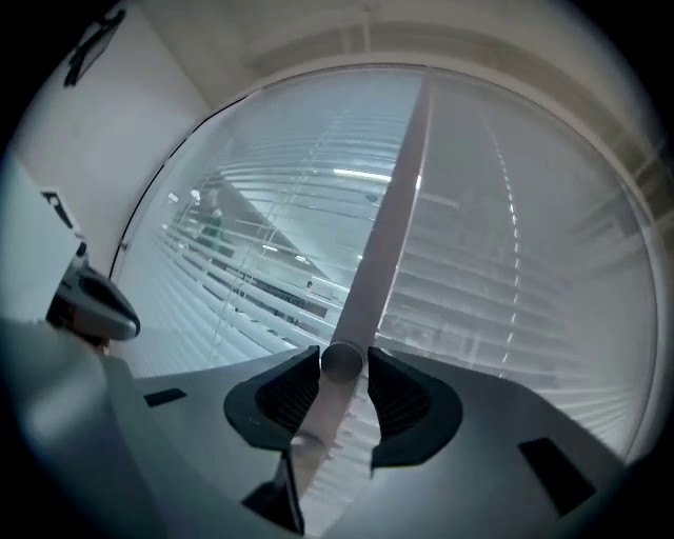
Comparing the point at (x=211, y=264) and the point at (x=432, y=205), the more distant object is the point at (x=211, y=264).
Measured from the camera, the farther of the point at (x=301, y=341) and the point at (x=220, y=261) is the point at (x=220, y=261).
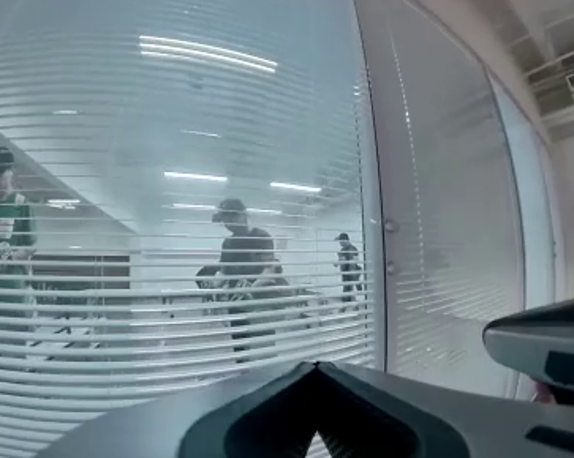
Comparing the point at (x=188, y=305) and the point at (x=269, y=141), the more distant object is the point at (x=269, y=141).
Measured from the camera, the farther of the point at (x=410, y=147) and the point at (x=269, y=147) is the point at (x=410, y=147).
